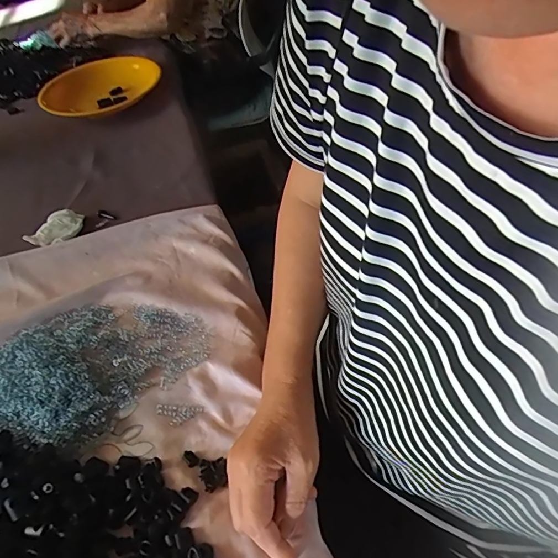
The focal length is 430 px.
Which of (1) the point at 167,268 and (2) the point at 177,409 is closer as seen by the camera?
(2) the point at 177,409

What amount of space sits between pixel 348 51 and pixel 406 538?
46.1 centimetres

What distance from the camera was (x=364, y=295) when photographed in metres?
0.284

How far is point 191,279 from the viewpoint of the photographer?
1.828 ft

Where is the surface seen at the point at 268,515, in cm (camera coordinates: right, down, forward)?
(-0.8, 18.4, 33.5)

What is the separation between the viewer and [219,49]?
3.205 ft

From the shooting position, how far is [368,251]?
26.4 cm

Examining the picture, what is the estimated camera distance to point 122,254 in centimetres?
58.7

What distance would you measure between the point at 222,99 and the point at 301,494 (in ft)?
2.994

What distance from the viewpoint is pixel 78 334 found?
0.501 metres

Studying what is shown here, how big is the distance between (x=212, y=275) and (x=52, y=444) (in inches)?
10.02

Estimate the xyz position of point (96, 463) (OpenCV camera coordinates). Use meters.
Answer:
(-0.174, 0.176, 0.412)

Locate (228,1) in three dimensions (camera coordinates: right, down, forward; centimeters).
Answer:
(-11.0, -60.2, 93.4)

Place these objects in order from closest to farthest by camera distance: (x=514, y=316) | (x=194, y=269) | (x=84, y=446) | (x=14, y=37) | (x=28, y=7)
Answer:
(x=514, y=316) < (x=84, y=446) < (x=194, y=269) < (x=14, y=37) < (x=28, y=7)

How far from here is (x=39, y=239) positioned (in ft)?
1.963

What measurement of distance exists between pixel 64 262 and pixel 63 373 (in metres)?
0.191

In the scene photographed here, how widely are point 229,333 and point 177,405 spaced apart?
0.098 m

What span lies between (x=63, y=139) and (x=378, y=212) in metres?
0.683

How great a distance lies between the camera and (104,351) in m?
0.484

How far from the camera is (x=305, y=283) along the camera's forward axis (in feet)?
1.379

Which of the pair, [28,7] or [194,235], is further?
[28,7]

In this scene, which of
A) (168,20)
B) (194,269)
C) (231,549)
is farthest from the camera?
(168,20)
